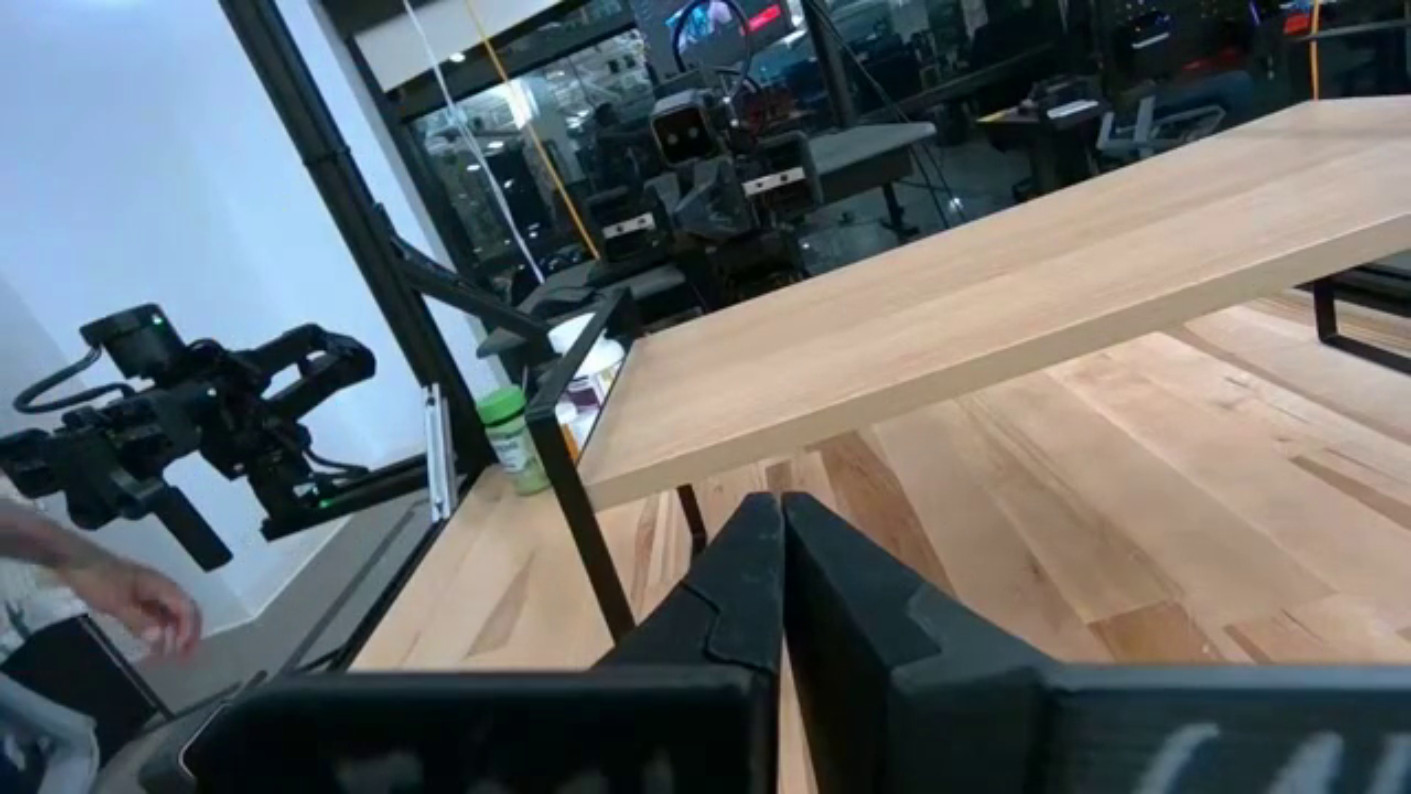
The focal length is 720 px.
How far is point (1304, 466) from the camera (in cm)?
34.6
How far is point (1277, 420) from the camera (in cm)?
38.4
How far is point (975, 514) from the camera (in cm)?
40.5
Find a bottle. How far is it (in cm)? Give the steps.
Pixel: (501, 404)
Endpoints: (497, 392), (530, 492)
Size in the image = √((530 − 497)² + (492 − 392)²) = 105 px
Physical size ≈ 10.0 cm
Distance = focal length × physical size ÷ size in the image = 720 × 10.0 ÷ 105 = 68.6 cm
